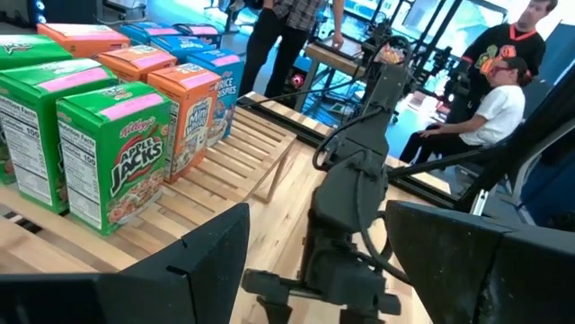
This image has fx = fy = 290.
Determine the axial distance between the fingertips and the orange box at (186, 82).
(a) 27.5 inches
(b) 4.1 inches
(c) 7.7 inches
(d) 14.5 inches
(c) 7.7 inches
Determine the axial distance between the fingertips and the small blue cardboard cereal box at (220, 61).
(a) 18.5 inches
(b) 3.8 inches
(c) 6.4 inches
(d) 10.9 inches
(d) 10.9 inches
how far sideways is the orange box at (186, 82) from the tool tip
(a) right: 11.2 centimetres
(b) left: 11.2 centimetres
(b) left: 11.2 centimetres
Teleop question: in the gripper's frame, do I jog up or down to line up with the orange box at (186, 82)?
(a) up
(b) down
(a) up
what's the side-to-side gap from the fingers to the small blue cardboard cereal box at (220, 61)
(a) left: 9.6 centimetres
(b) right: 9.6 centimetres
(a) left: 9.6 centimetres
